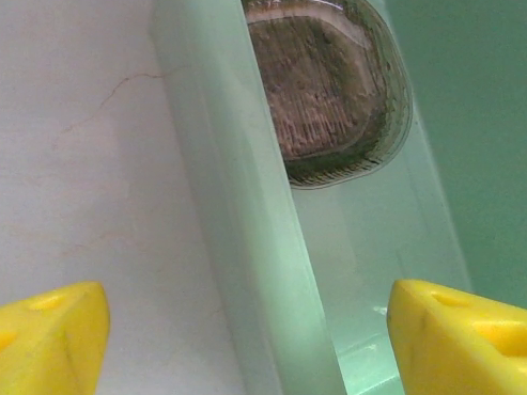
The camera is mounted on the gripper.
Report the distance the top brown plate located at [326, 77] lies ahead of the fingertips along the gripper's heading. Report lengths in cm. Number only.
22.2
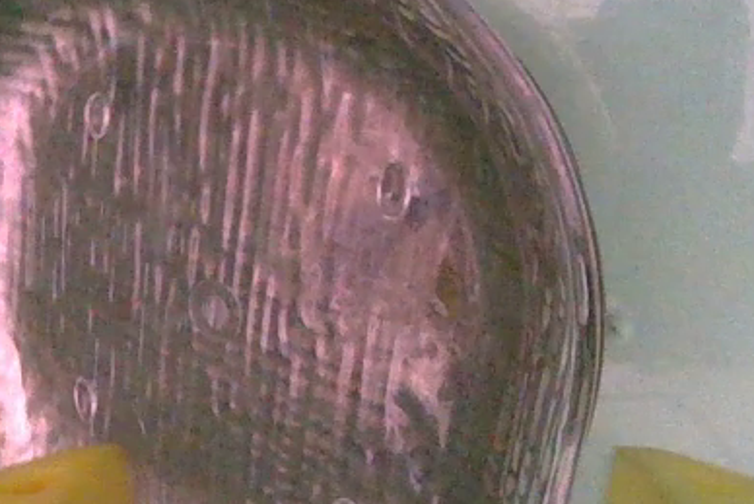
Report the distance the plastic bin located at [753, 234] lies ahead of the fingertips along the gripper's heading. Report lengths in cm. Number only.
5.5
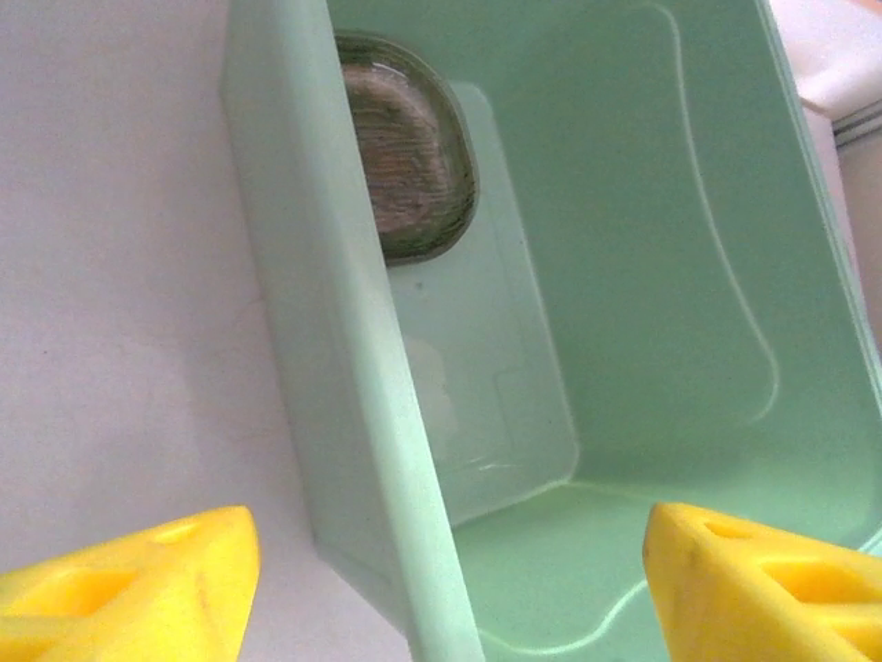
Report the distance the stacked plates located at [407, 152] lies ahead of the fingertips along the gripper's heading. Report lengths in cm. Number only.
30.7
